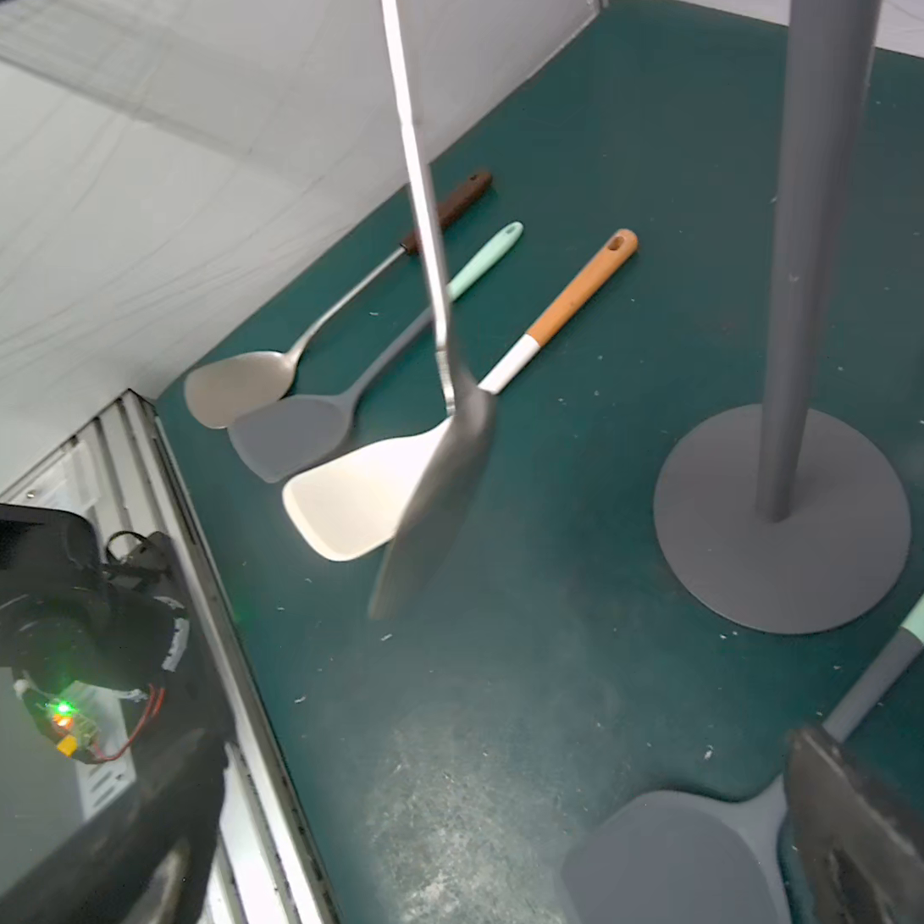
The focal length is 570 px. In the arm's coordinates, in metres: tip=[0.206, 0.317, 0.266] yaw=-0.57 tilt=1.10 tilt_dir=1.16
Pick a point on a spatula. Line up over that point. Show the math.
Spatula: at (672, 882)
Going straight down, the gripper lands at: (653, 837)
Error right in the image ≈ 0.007 m
Error up in the image ≈ -0.017 m
Image right, in the arm's axes = (cos(yaw), sin(yaw)) = (cos(-0.57), sin(-0.57)) = (0.842, -0.540)
Image up, in the arm's axes = (-sin(yaw), cos(yaw)) = (0.540, 0.842)
Move = error right · image right + error up · image up = 0.007 · (0.842, -0.540) + (-0.017) · (0.540, 0.842) = (-0.003, -0.018) m
Target = tip + move = (0.206, 0.317) + (-0.003, -0.018) = (0.203, 0.299) m
Distance to move = √((-0.003)² + (-0.018)²) = 0.018 m
Lined up before the move (within 0.02 m)? 0.018 < 0.02, so yes
